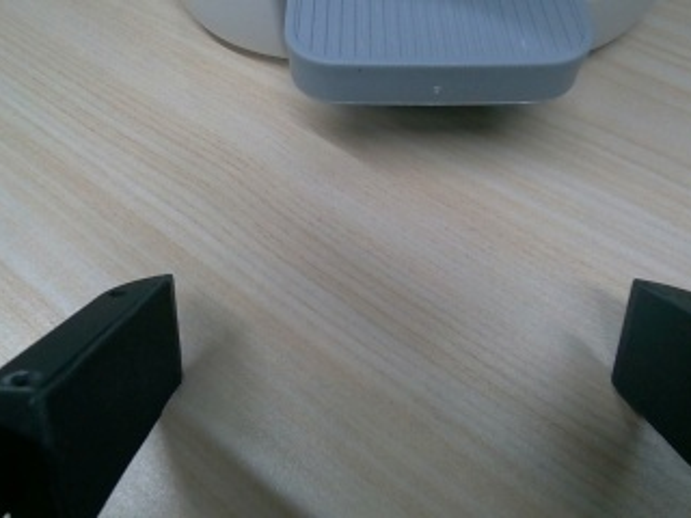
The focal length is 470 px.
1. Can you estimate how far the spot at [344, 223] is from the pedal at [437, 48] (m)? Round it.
about 0.04 m
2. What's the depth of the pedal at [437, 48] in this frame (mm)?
about 98 mm
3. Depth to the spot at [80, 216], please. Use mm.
about 117 mm
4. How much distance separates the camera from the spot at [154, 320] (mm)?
about 72 mm
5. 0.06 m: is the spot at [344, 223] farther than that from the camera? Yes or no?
yes
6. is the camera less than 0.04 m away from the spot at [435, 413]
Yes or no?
no
